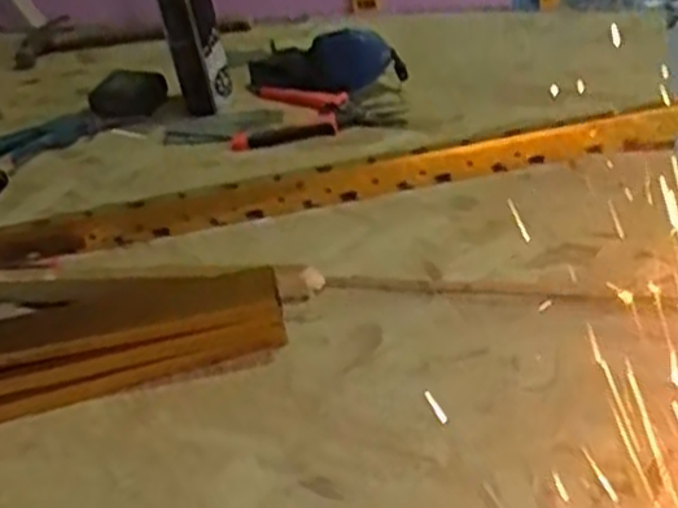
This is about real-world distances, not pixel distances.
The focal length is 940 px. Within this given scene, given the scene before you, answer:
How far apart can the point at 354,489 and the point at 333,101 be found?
549mm

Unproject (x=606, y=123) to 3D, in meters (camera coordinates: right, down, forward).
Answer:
(0.282, -0.138, 0.995)

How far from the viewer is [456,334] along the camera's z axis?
2.674ft

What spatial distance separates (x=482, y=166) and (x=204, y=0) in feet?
1.255

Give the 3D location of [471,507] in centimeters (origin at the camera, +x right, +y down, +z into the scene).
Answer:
(9.4, 18.0, 67.0)

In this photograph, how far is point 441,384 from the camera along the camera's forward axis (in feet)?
2.536

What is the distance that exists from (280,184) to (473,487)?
1.351 ft

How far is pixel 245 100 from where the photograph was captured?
1167 mm

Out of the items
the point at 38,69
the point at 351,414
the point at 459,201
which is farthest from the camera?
the point at 38,69

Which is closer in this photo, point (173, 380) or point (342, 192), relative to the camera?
point (173, 380)

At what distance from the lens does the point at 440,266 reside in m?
0.872

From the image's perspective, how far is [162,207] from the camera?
0.977m

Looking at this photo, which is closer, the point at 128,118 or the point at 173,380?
the point at 173,380

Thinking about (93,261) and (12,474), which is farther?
(93,261)

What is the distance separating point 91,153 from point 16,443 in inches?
17.53

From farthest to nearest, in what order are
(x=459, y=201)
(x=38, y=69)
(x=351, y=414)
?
1. (x=38, y=69)
2. (x=459, y=201)
3. (x=351, y=414)

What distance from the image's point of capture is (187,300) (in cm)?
82.7

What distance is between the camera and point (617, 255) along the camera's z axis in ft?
2.753

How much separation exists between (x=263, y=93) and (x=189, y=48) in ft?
0.342

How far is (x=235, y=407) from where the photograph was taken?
30.96 inches

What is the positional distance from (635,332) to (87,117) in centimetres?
72.7

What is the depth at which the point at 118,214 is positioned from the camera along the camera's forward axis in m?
0.995

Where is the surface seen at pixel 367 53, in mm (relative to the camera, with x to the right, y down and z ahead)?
(34, -242, 1138)
